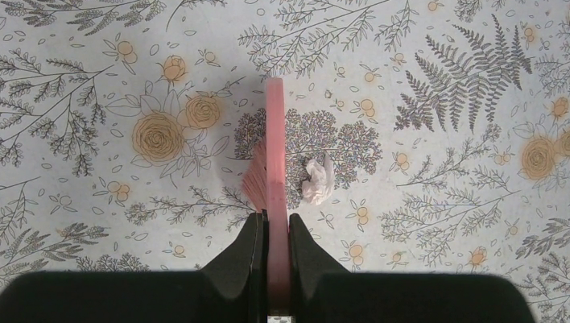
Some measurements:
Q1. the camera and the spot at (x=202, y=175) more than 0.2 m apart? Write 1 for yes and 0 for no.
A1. 1

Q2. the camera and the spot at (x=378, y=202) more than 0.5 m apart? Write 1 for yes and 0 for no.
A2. 0

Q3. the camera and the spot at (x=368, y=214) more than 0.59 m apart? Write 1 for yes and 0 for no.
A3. 0

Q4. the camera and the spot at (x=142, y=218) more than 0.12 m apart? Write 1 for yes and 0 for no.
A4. 1

